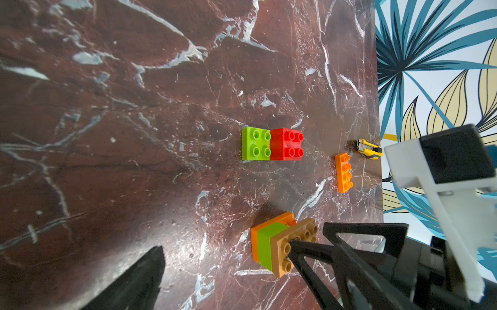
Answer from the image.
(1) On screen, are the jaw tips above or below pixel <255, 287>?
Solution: above
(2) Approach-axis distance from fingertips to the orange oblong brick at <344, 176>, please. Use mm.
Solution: 201 mm
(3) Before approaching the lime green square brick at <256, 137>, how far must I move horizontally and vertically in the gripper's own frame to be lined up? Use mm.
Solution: 9 mm right / 22 mm up
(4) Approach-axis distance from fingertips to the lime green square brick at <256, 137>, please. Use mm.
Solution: 105 mm
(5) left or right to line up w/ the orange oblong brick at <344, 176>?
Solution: right
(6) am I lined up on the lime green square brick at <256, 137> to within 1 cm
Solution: no
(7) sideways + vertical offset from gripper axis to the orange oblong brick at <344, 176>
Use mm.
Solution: 175 mm right / 86 mm down
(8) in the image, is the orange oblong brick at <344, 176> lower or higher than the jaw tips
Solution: higher
